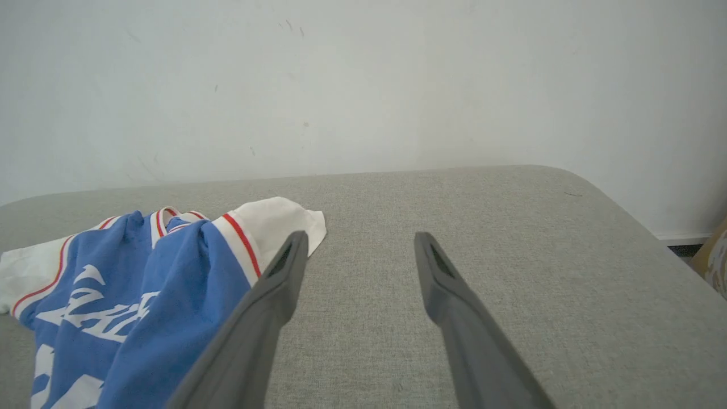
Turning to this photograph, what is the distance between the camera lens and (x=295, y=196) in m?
0.384

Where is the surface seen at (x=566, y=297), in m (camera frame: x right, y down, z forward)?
(0.167, 0.076, 0.224)

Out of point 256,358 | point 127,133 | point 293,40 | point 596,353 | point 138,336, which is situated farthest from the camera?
point 127,133

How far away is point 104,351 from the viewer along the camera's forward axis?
18.5 centimetres

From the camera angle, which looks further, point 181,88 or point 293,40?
point 181,88

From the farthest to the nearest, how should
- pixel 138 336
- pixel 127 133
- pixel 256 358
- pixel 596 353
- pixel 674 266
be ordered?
pixel 127 133 > pixel 674 266 > pixel 596 353 > pixel 138 336 > pixel 256 358

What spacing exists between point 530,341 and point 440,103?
16.71 inches

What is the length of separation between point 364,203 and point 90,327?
0.897 ft

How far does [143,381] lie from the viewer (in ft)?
0.481

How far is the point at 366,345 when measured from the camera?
200mm

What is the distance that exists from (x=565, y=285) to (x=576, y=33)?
1.421ft

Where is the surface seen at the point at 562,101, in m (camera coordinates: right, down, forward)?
(0.365, -0.185, 0.498)

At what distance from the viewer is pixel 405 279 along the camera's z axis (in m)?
0.245

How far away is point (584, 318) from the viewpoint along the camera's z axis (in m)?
0.208

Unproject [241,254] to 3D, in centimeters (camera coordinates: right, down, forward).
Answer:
(-9.0, 3.8, 21.0)

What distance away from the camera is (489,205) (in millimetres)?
339

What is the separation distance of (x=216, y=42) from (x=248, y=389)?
0.566 m

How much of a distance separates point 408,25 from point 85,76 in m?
0.615

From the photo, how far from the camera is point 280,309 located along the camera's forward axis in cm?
8.0

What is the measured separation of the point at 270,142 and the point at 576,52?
57.3 cm

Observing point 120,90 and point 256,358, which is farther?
point 120,90

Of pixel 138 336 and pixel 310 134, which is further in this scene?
pixel 310 134

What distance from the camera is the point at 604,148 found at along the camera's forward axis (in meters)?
0.545
